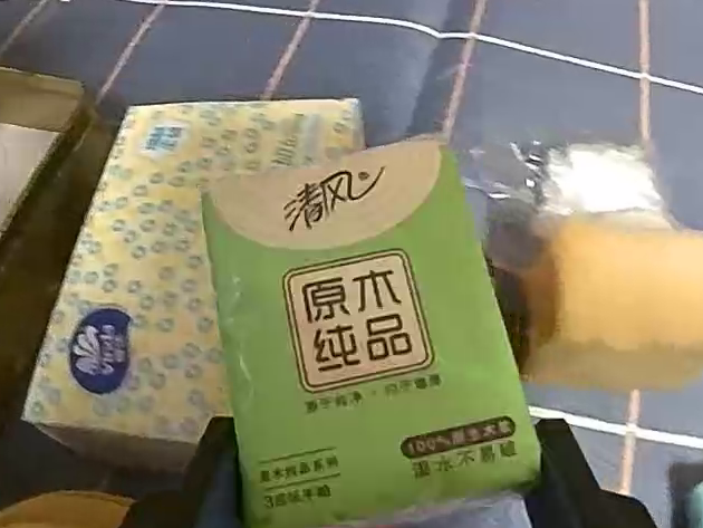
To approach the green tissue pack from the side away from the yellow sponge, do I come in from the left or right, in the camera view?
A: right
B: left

B

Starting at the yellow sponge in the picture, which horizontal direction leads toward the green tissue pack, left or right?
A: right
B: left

B

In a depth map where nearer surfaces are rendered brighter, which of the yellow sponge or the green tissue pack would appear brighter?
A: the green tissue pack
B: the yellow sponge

A

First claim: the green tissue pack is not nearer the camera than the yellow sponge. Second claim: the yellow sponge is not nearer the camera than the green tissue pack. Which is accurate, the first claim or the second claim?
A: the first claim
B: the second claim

B

